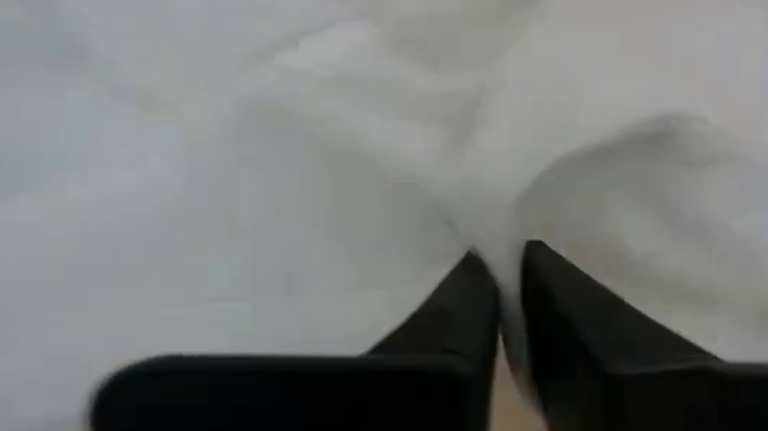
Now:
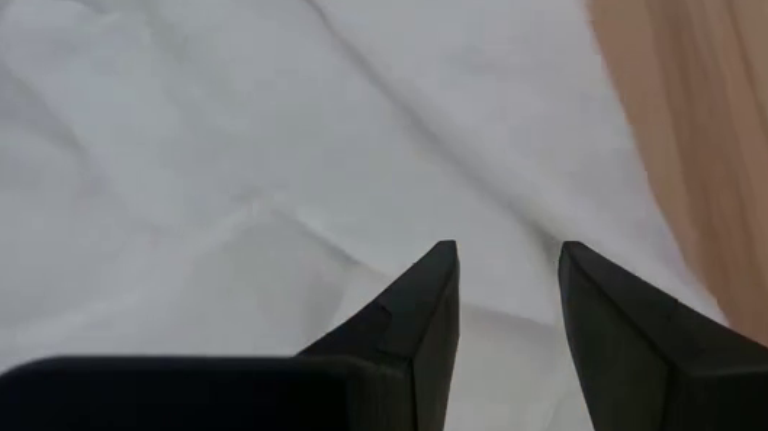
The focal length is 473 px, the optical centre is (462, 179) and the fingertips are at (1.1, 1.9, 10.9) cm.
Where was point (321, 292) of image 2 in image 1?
[369, 200]
